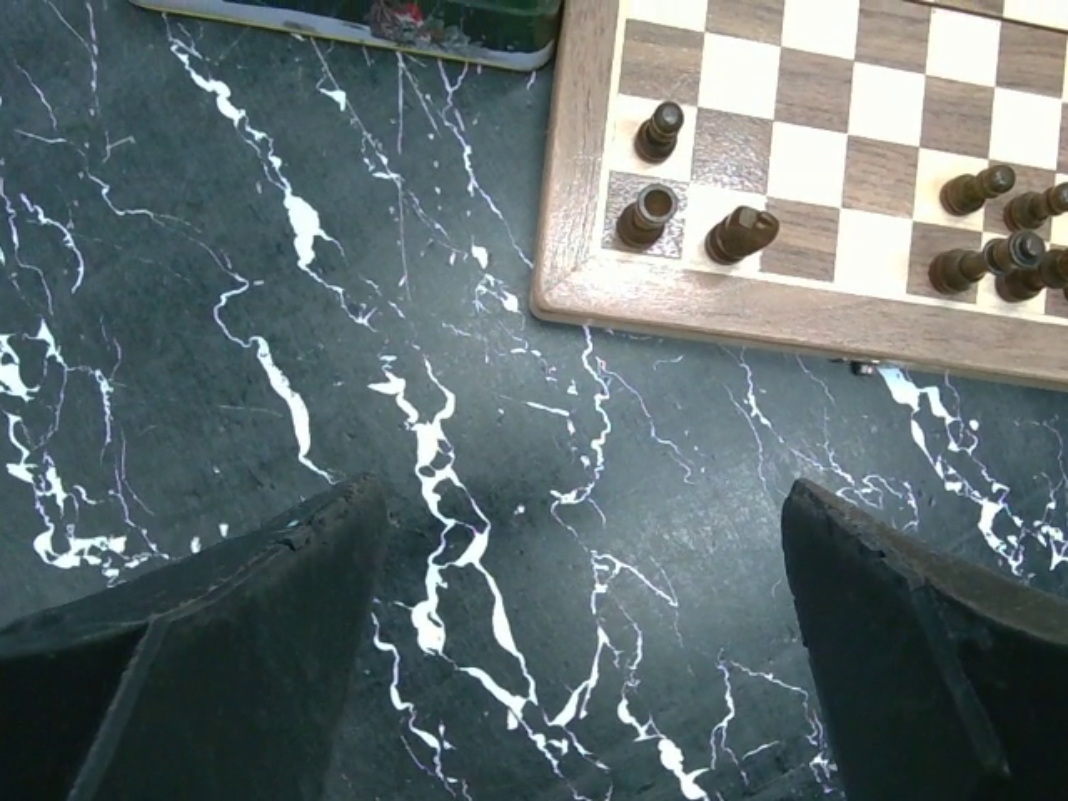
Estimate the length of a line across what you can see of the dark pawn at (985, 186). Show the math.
Real size ≈ 2.8 cm
Edges: (941, 202), (1015, 177)
Size in the image = √((1015 - 941)² + (202 - 177)²) = 78 px
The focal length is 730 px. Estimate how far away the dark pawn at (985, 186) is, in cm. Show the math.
Depth = focal length · real size / size in the image = 730 · 2.8 / 78 = 26.2 cm
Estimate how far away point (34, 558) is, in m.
0.26
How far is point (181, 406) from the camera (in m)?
0.27
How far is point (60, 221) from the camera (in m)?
0.27
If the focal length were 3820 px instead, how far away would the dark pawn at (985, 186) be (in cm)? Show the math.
Depth = focal length · real size / size in the image = 3820 · 2.8 / 78 = 137.1 cm
